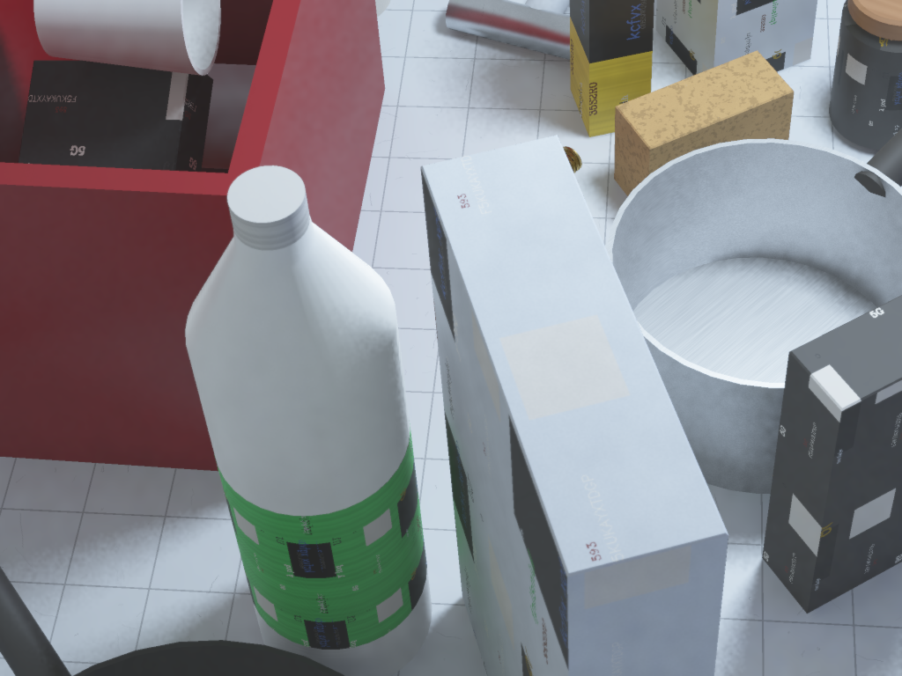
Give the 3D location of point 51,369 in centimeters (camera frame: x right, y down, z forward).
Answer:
(-20.4, 1.6, 98.3)

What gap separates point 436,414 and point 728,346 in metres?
0.166

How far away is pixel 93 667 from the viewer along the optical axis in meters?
0.915

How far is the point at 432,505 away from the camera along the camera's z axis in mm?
1017

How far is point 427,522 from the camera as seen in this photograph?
101.0 centimetres

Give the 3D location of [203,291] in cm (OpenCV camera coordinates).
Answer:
(-10.2, -1.9, 78.8)

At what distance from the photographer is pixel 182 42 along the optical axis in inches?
38.30

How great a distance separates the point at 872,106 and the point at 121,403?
469mm

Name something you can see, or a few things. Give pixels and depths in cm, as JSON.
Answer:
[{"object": "pot", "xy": [753, 279], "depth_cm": 109.7}]

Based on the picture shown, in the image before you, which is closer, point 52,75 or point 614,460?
point 614,460

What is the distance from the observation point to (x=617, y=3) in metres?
1.101

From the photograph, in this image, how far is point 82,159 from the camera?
1029 mm

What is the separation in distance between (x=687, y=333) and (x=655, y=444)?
1.425 feet

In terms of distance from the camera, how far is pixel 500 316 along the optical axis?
2.252 ft

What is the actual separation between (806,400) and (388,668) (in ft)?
0.818

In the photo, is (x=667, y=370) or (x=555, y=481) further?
(x=667, y=370)

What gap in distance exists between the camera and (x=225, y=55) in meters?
1.193

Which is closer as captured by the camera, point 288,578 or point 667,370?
point 288,578
